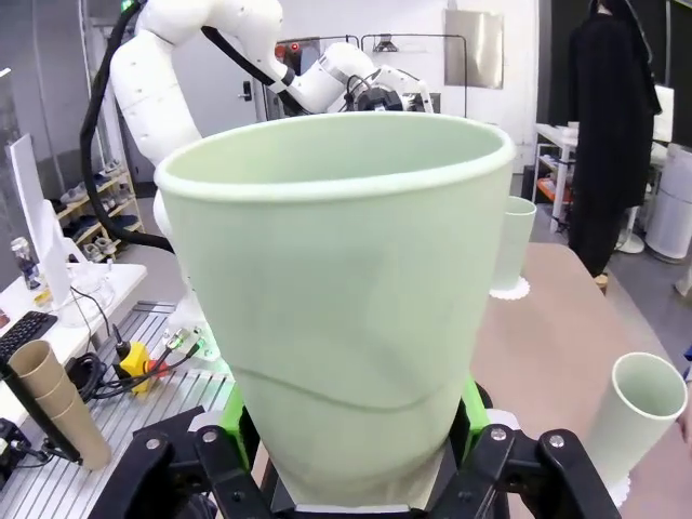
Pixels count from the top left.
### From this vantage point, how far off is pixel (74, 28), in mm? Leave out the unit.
2335

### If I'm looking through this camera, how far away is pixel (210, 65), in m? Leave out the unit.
3.495

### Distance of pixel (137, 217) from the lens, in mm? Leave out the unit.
3100

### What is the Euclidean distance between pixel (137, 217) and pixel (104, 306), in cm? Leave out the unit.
263.4

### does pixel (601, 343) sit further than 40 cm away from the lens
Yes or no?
yes

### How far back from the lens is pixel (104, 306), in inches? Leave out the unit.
33.6

